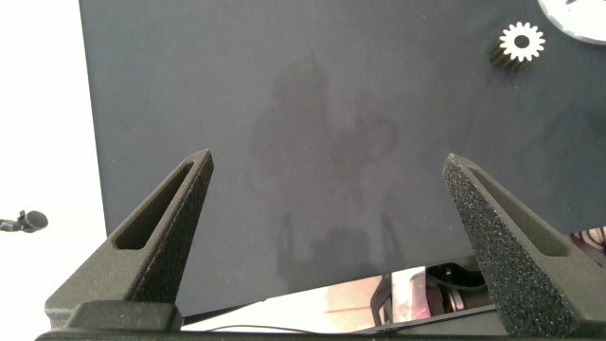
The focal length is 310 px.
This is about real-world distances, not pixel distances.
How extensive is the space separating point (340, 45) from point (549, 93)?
0.756ft

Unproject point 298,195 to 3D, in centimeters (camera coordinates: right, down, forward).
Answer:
(-0.5, 2.8, 33.7)

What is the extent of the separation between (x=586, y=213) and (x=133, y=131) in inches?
19.69

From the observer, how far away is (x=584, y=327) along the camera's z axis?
0.063m

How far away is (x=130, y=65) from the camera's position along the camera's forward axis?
1.243ft

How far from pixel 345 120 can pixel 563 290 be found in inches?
11.37

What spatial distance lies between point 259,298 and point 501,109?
0.329 metres

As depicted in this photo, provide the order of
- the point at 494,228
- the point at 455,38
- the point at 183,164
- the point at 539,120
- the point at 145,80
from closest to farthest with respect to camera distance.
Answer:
the point at 494,228 < the point at 183,164 < the point at 539,120 < the point at 455,38 < the point at 145,80

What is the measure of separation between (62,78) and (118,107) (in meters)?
0.092

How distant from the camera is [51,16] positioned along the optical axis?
0.401 meters

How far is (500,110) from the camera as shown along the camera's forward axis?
0.327 m

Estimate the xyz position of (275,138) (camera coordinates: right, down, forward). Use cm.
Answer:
(-3.1, -3.6, 34.9)

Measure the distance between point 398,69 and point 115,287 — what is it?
0.345 m

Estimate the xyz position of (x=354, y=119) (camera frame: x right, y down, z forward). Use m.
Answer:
(0.058, -0.056, 0.342)

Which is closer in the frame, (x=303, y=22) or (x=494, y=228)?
(x=494, y=228)

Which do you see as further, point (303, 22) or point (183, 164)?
point (303, 22)

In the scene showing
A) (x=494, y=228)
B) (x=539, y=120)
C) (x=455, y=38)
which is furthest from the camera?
(x=455, y=38)

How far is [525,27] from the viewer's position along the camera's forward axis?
31.0 centimetres

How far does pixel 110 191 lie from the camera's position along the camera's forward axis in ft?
1.178

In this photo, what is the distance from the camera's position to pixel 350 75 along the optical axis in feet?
1.148

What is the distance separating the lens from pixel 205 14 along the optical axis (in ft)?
1.243

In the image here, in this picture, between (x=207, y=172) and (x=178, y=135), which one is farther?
(x=178, y=135)

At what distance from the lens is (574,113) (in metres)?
0.319
